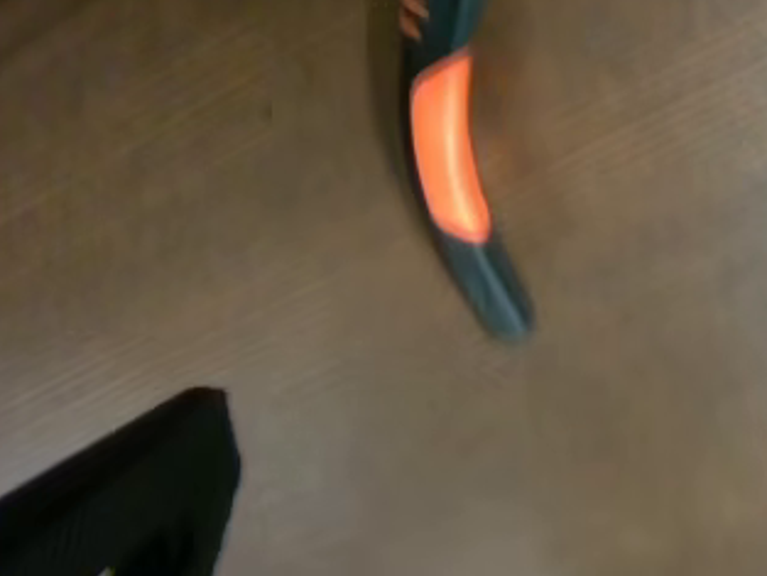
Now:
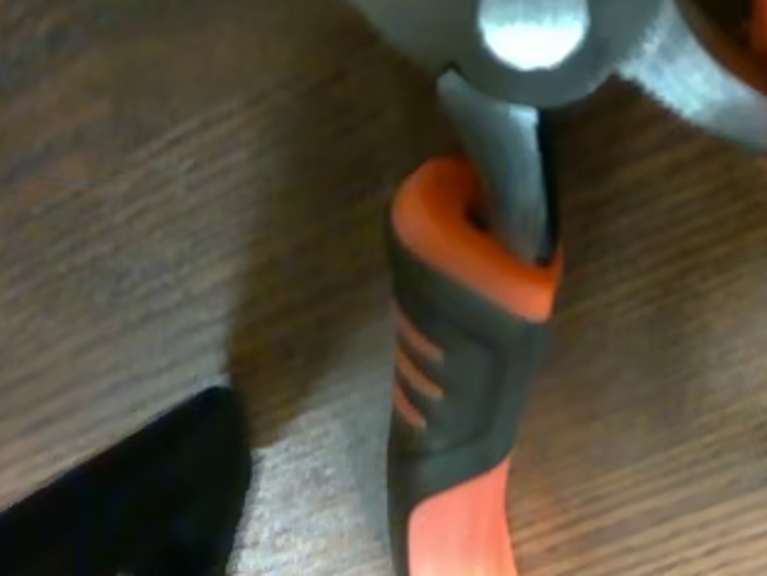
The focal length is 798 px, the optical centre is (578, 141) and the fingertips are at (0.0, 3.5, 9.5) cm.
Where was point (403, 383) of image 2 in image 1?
[405, 8]
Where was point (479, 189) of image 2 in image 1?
out of view
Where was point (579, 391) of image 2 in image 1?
[515, 57]
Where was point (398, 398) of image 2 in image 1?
[407, 27]
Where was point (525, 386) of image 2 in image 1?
[473, 14]
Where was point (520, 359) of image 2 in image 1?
out of view
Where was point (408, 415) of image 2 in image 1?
[409, 30]
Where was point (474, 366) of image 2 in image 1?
out of view
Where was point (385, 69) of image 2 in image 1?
out of view
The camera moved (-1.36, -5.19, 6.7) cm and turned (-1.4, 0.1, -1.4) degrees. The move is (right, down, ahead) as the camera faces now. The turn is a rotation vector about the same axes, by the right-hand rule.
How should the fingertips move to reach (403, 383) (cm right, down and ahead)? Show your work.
Match in image 1: (405, 8)
Lens distortion: small
With the camera's turn undone = (405, 8) rotated by (1.4, -0.1, 1.4) degrees = (406, -16)
Disparity in y = -16 - 383 = -399 px
Pixels from centre = -16 - 141 = -157 px
Depth = (focal length × move down - pixels from centre × move ahead) / disparity = (798 × (-5.19) - (-157) × 6.7) / (-399) = (-4141.62 - (-1051.9)) / (-399) = -3089.72 / (-399) = 7.7 cm
Right of the camera = (x - centre x) × depth / focal length = (403 - 578) × 7.7 / 798 = -1.7 cm
Down from the camera = (y - centre y) × depth / focal length = (383 - 141) × 7.7 / 798 = 2.3 cm
Offset = (right, down, depth) - fingertips = (-1.7, 2.3, 7.7) - (0.0, 3.5, 9.5) = (-1.7, -1.2, -1.8) cm
Between the fingers? maybe
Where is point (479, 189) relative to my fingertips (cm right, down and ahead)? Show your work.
Match in image 1: out of view, so can't triangulate
Depth by eye ≈ 7.6 cm
Right of the camera = (x - centre x) × depth / focal length = (479 - 578) × 7.6 / 798 = -0.9 cm
Down from the camera = (y - centre y) × depth / focal length = (189 - 141) × 7.6 / 798 = 0.5 cm
Offset = (right, down, depth) - fingertips = (-0.9, 0.5, 7.6) - (0.0, 3.5, 9.5) = (-0.9, -3.0, -1.9) cm
Between the fingers? no
